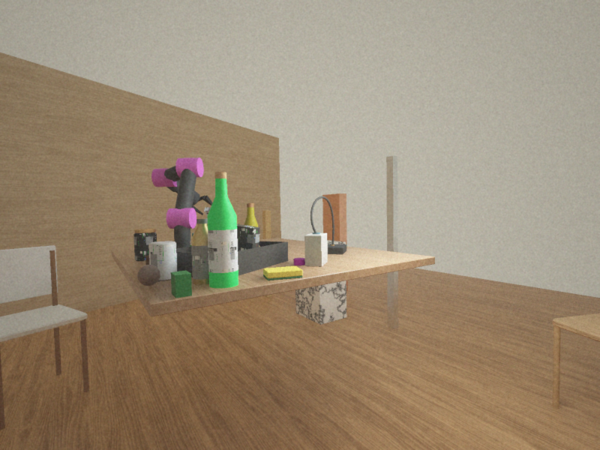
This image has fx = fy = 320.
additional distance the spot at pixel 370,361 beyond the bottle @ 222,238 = 136 cm
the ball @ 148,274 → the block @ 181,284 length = 16 cm
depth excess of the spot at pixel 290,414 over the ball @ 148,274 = 79 cm
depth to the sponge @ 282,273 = 90 cm
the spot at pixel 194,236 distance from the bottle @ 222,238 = 10 cm
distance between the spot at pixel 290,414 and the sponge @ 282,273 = 111 cm
